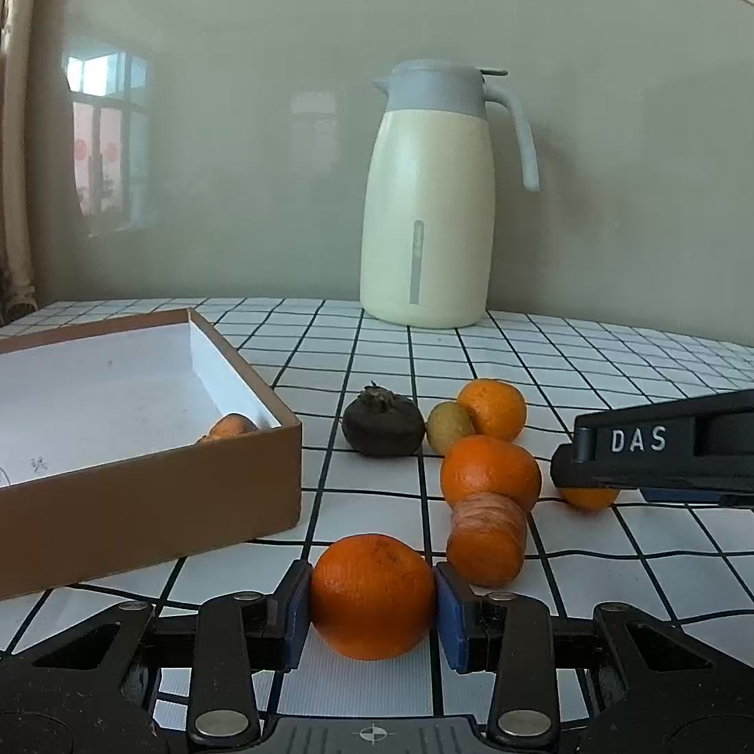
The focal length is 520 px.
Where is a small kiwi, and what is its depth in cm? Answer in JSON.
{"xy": [448, 420], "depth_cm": 25.6}
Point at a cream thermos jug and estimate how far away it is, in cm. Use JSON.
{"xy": [429, 212], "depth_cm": 43.7}
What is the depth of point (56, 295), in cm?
61.8
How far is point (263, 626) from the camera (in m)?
0.098
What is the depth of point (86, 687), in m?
0.062
